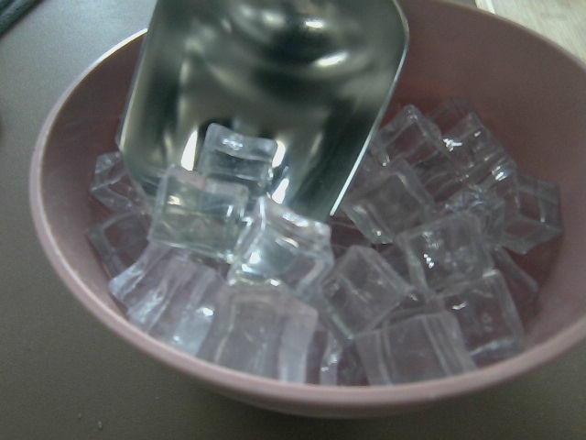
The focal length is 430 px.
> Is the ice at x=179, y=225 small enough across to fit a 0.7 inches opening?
No.
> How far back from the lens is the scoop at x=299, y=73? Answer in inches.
7.6 inches.
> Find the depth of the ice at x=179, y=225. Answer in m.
0.163 metres.
